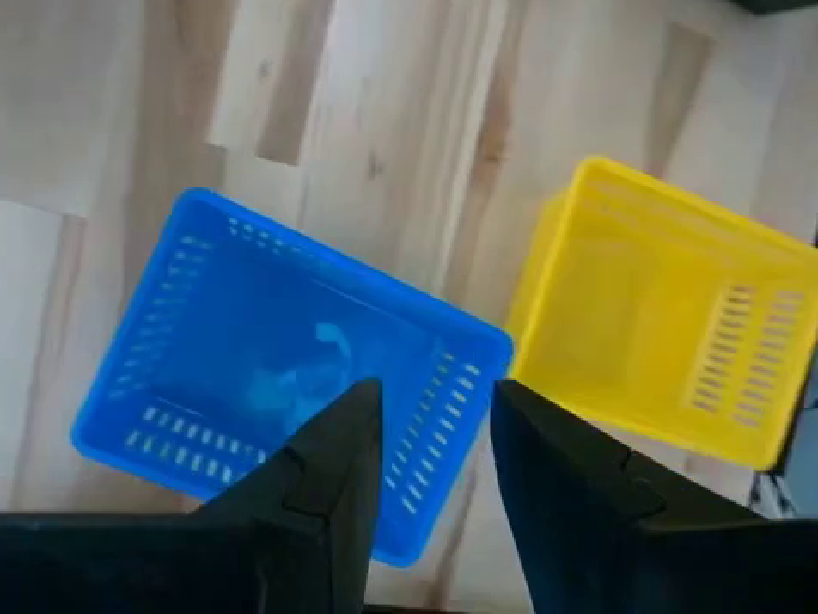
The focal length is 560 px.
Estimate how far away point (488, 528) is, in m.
0.321
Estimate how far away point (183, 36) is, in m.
0.263
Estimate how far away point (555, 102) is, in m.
0.304
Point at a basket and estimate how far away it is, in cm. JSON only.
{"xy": [263, 322], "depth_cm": 27.9}
